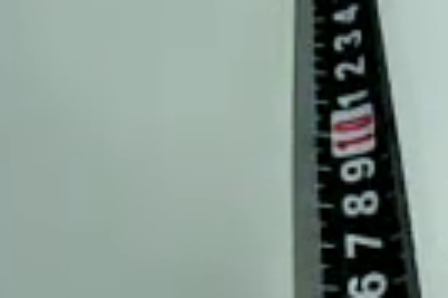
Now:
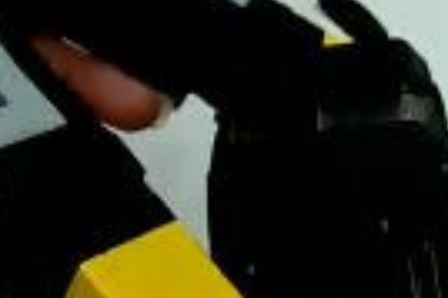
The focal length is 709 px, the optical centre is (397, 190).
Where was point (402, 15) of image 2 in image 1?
out of view
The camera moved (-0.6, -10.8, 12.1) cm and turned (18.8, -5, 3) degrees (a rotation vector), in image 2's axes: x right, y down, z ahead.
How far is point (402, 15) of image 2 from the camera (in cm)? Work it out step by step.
Same point in image 1: out of view, so can't triangulate
Estimated depth ≈ 32.2 cm
